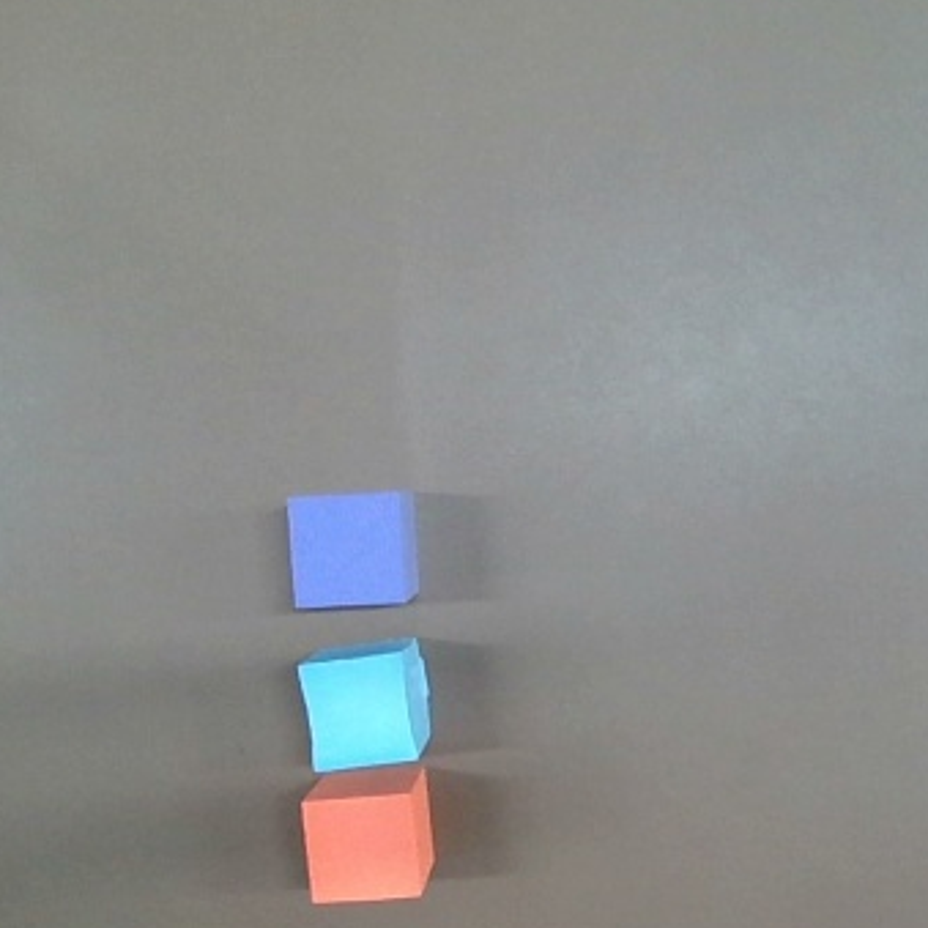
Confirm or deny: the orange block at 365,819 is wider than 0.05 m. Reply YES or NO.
YES
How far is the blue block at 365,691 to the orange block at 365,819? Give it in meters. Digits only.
0.071
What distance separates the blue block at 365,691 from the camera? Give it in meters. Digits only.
0.593
